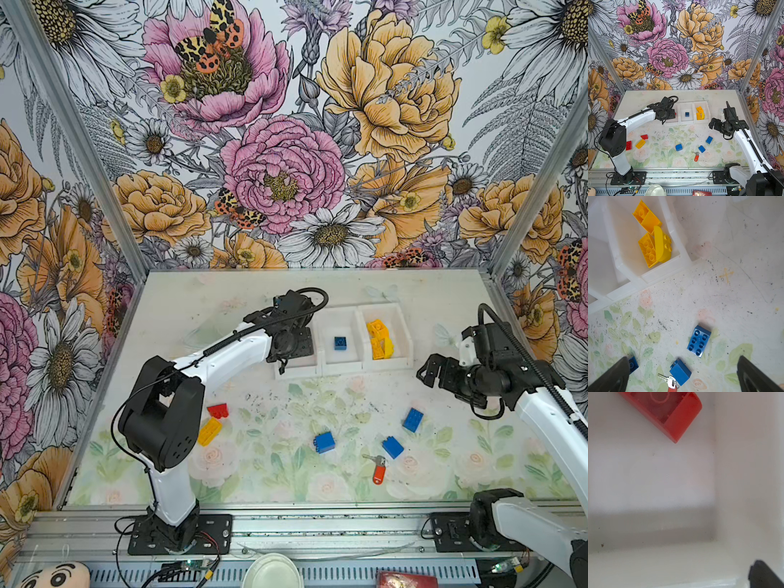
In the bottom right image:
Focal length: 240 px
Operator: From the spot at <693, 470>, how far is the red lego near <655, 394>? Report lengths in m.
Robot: 0.063 meters
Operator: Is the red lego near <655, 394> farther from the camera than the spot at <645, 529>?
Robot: No
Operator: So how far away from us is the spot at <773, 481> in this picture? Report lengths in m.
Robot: 0.127 meters
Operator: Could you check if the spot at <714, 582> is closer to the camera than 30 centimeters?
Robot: Yes
